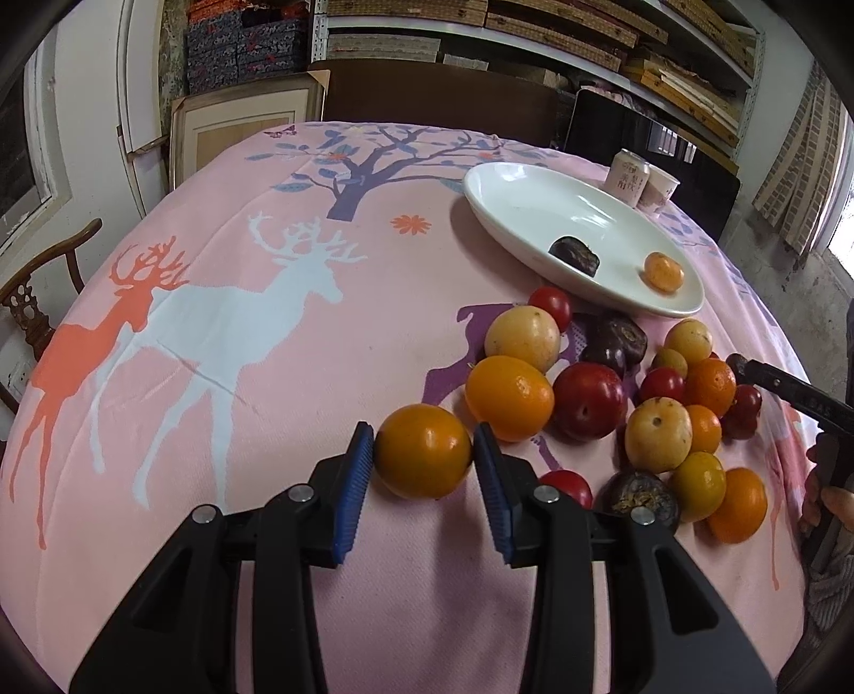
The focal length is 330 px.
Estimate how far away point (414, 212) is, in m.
0.277
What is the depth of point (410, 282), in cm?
21.4
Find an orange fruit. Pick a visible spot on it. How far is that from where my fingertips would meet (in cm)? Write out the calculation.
Where the fingertips would meet: pixel (421, 437), depth ≈ 13.1 cm
Orange fruit: pixel (422, 450), depth ≈ 10.7 cm
Ahead = object depth - fingertip depth = 10.7 - 13.1 = -2.4 cm
Right of the fingertips ≈ 0.1 cm
Down from the fingertips ≈ -0.2 cm
Distance = √(ahead² + right² + down²) = √((-2.4)² + 0.1² + (-0.2)²) = 2.4 cm
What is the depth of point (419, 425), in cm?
11.2
